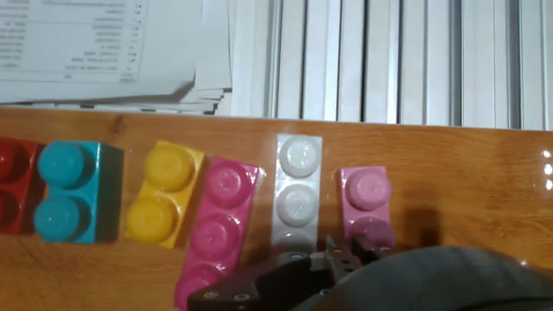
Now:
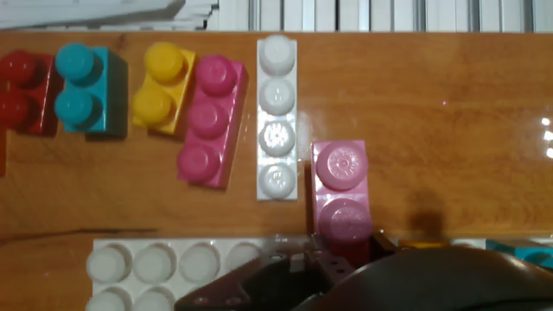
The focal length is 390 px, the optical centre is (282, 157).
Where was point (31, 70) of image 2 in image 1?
[10, 162]
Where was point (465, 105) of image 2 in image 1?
[505, 213]
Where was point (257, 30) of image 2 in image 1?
[273, 117]
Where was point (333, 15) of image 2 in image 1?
[359, 104]
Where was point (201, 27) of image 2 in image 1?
[211, 111]
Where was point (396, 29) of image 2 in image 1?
[428, 122]
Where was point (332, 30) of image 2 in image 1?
[356, 121]
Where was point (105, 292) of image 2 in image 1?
out of view
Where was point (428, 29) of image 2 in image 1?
[464, 124]
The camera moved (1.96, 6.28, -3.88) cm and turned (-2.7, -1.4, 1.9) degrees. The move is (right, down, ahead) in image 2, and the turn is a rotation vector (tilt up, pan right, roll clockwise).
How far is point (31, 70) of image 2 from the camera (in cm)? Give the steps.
In image 1: (10, 162)
Lens distortion: small
With the camera's turn undone = (10, 162) rotated by (2.7, 1.4, -1.9) degrees = (24, 152)
Shift in y = 152 - 70 = 82 px
Pixels from centre = 152 - 157 = -5 px
Depth = (focal length × move down - pixels from centre × move ahead) / shift = (390 × 6.28 - (-5) × (-3.88)) / 82 = (2449.2 - 19.4) / 82 = 2429.8 / 82 = 29.6 cm
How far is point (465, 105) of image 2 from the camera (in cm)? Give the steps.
In image 1: (505, 213)
Lens distortion: small
With the camera's turn undone = (505, 213) rotated by (2.7, 1.4, -1.9) degrees = (518, 187)
Shift in y = 187 - 105 = 82 px
Pixels from centre = 187 - 157 = 30 px
Depth = (focal length × move down - pixels from centre × move ahead) / shift = (390 × 6.28 - 30 × (-3.88)) / 82 = (2449.2 - (-116.4)) / 82 = 2565.6 / 82 = 31.3 cm
